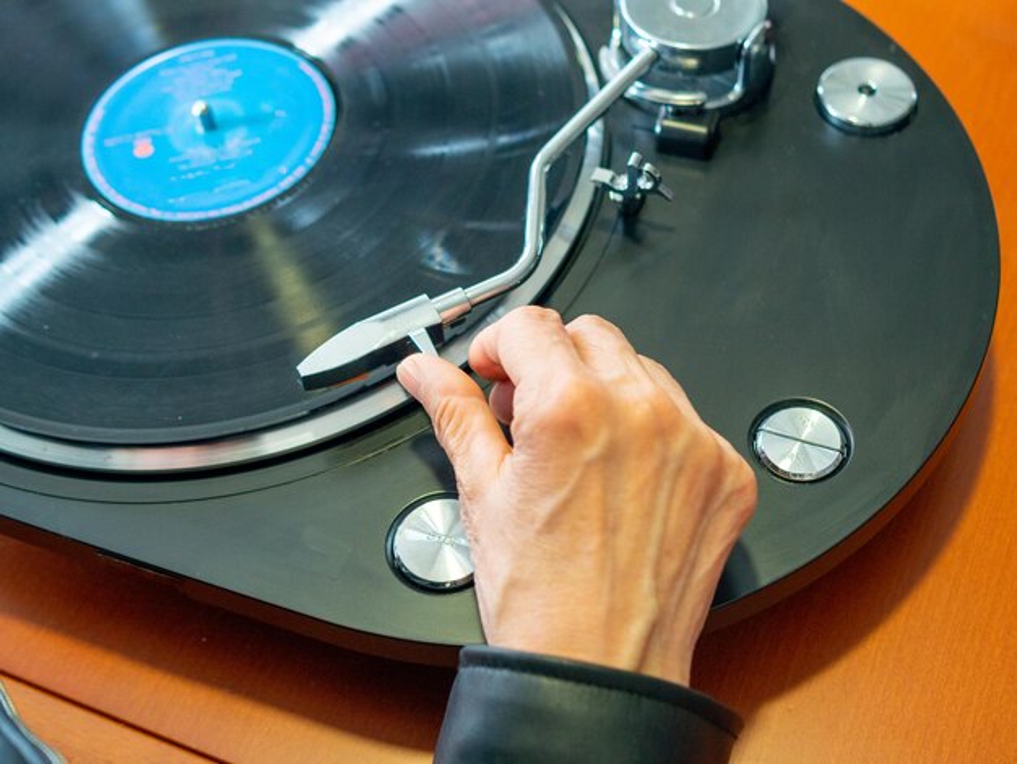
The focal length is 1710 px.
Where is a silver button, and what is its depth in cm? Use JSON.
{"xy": [866, 96], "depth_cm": 62.9}
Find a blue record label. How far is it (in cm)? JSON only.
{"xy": [208, 130], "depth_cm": 67.8}
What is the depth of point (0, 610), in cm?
58.3
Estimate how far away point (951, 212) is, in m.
0.597
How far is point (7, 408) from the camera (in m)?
0.573
